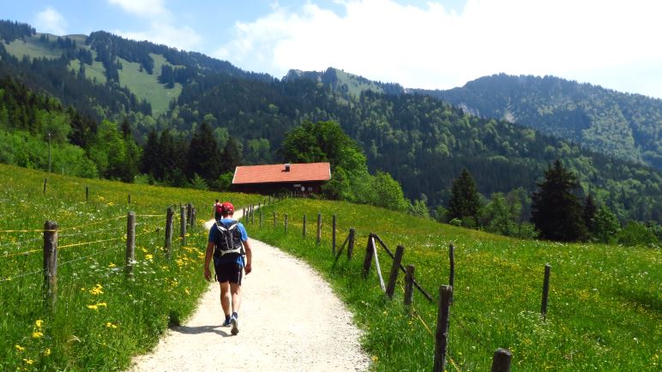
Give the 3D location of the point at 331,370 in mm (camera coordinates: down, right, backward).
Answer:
(3155, 7, -7719)

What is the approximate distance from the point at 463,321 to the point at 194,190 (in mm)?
58792

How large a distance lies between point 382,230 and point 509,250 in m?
20.4

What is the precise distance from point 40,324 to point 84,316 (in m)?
0.71

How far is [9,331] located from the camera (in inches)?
243

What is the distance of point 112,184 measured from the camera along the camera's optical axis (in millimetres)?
56938

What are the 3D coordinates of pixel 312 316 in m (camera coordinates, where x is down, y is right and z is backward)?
(3.23, -0.45, -11.16)

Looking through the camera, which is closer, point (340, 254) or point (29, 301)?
point (29, 301)

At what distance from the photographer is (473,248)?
98.1 ft

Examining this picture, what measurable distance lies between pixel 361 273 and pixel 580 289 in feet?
35.0

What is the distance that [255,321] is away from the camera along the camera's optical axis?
10.5 m

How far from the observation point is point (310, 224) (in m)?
43.8

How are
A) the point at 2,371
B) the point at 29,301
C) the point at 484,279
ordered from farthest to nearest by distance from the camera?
the point at 484,279 → the point at 29,301 → the point at 2,371

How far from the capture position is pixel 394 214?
5928 cm

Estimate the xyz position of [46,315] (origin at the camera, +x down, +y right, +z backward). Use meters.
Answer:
(1.98, -4.33, -6.89)

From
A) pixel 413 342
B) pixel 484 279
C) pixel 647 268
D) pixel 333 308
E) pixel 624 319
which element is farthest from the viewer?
pixel 647 268

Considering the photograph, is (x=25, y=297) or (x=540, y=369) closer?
(x=25, y=297)

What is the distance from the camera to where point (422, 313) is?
10.7 meters

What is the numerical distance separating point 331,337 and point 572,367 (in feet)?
15.8

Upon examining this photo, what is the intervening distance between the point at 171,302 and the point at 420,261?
48.0ft

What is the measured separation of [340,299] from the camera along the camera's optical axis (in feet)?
42.8

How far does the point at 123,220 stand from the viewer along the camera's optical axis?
62.7 feet

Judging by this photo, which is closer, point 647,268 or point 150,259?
point 150,259
